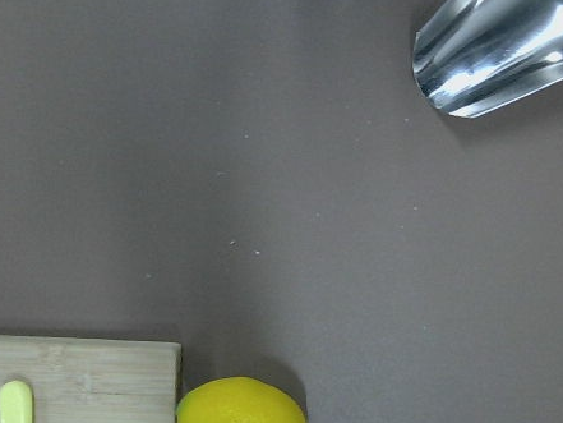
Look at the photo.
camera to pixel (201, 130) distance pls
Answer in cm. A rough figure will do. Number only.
43
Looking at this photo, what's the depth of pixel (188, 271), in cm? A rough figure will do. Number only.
43
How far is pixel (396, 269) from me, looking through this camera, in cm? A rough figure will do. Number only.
42
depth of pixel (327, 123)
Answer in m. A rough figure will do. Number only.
0.42
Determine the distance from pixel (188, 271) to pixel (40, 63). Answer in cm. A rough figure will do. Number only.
18
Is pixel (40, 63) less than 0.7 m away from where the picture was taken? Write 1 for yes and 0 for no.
1
